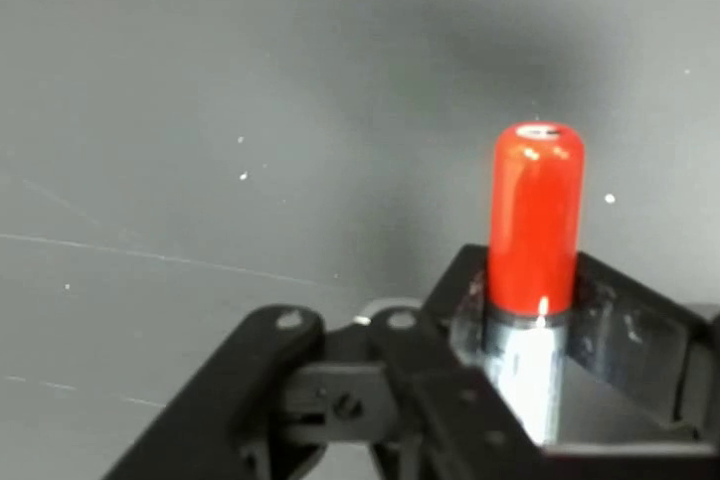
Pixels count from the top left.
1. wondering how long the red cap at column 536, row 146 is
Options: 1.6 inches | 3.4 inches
1.6 inches
